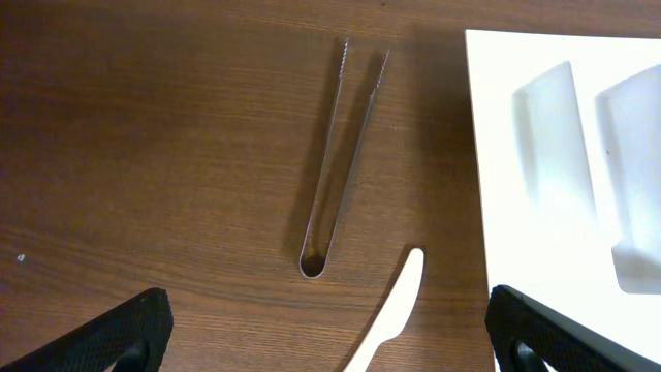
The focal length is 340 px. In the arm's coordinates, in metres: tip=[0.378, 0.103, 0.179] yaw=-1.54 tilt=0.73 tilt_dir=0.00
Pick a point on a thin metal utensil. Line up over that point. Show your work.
Thin metal utensil: pixel (311, 259)
Spot straight below the gripper: (324, 289)
Offset right in the picture ≈ -0.011 m
Offset up in the picture ≈ 0.023 m
Picture right, in the arm's axes = (cos(yaw), sin(yaw)) = (cos(-1.54), sin(-1.54)) = (0.031, -1.000)
Picture up, in the arm's axes = (-sin(yaw), cos(yaw)) = (1.000, 0.031)
Move = offset right × picture right + offset up × picture up = -0.011 × (0.031, -1.000) + 0.023 × (1.000, 0.031) = (0.023, 0.012) m
Target = tip + move = (0.378, 0.103) + (0.023, 0.012) = (0.401, 0.115) m
Length of the move = √(0.023² + 0.012²) = 0.026 m
Lined up already (within 0.02 m)? 0.026 ≥ 0.02, so no
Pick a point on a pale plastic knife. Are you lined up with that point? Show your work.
Pale plastic knife: pixel (388, 324)
Spot straight below the gripper: (324, 289)
Offset right in the picture ≈ 0.053 m
Offset up in the picture ≈ -0.029 m
Picture right, in the arm's axes = (cos(yaw), sin(yaw)) = (cos(-1.54), sin(-1.54)) = (0.031, -1.000)
Picture up, in the arm's axes = (-sin(yaw), cos(yaw)) = (1.000, 0.031)
Move = offset right × picture right + offset up × picture up = 0.053 × (0.031, -1.000) + (-0.029) × (1.000, 0.031) = (-0.027, -0.054) m
Target = tip + move = (0.378, 0.103) + (-0.027, -0.054) = (0.351, 0.049) m
Length of the move = √((-0.027)² + (-0.054)²) = 0.060 m
Lined up (within 0.02 m)? 0.060 ≥ 0.02, so no
